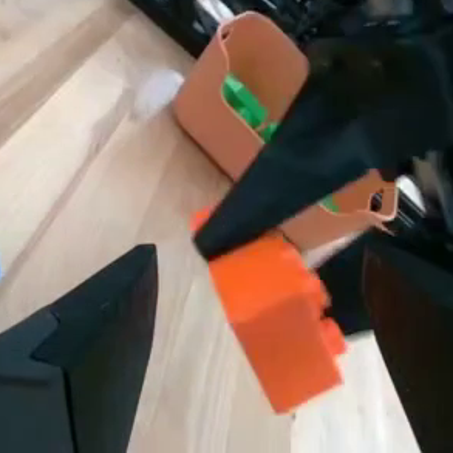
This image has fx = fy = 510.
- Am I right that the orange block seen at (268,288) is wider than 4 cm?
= No
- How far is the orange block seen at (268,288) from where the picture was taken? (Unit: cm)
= 12.1
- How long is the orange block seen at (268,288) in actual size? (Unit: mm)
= 41
